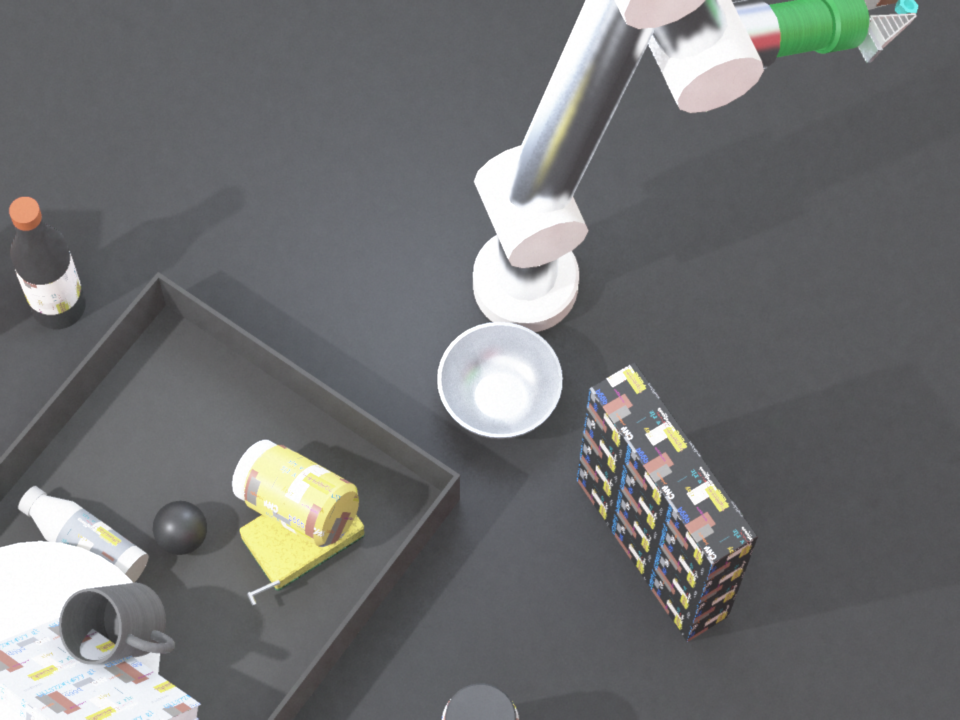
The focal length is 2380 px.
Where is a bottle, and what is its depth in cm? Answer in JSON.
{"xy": [82, 531], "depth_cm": 246.8}
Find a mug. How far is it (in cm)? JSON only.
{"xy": [116, 621], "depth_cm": 241.3}
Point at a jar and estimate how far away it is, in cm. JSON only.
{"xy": [296, 493], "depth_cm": 244.0}
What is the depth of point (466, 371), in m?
2.587
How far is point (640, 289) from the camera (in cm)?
264.2
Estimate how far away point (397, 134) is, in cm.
271.5
